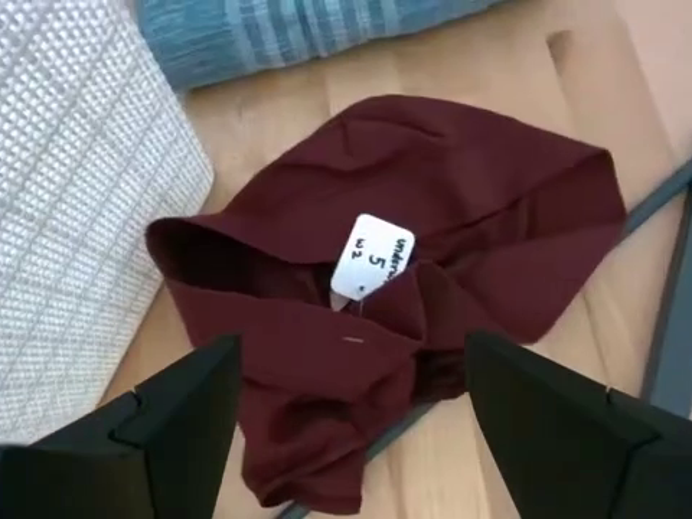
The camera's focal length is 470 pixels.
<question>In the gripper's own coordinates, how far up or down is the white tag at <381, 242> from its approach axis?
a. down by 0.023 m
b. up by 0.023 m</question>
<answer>a.</answer>
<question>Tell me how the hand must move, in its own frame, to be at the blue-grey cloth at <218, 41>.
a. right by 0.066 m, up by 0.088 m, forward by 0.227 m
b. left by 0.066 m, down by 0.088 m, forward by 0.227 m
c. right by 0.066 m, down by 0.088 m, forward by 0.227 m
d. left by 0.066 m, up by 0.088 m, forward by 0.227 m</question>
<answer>d.</answer>
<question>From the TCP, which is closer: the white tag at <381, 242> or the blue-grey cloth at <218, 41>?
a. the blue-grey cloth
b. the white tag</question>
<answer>b.</answer>
